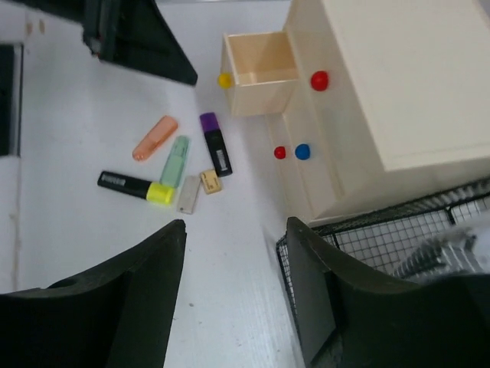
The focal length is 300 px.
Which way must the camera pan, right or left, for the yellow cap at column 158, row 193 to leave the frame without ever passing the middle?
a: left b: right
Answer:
b
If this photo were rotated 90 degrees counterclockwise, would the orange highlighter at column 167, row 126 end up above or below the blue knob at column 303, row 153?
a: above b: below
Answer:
b
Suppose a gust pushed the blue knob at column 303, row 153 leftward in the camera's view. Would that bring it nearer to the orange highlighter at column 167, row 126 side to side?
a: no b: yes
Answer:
b
